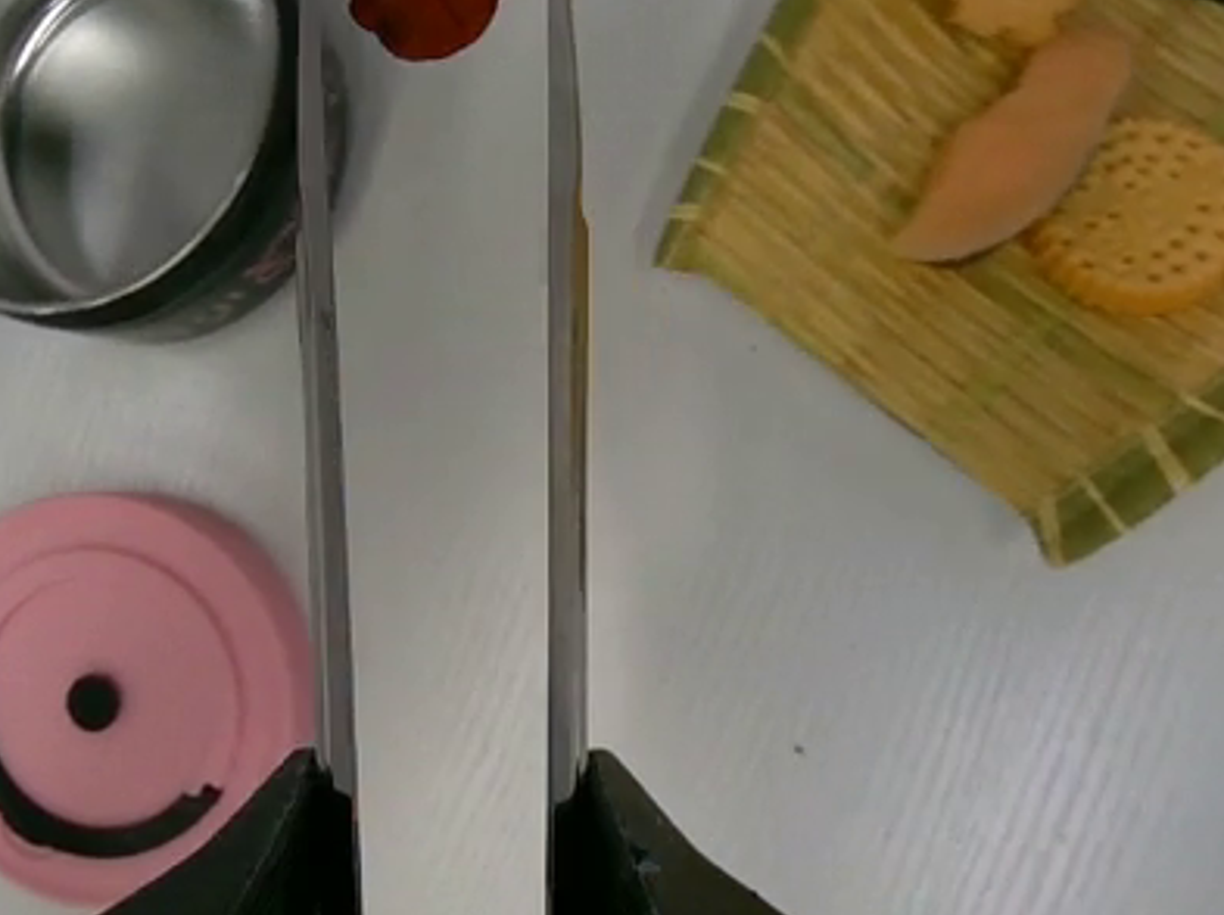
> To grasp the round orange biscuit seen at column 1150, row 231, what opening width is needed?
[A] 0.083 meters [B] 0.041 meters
B
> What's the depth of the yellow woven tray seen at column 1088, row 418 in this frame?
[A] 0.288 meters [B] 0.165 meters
A
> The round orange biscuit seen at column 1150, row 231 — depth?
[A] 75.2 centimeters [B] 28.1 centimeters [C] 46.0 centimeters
B
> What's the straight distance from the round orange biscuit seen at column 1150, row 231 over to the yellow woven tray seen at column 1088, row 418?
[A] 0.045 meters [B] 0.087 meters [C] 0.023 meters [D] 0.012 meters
A
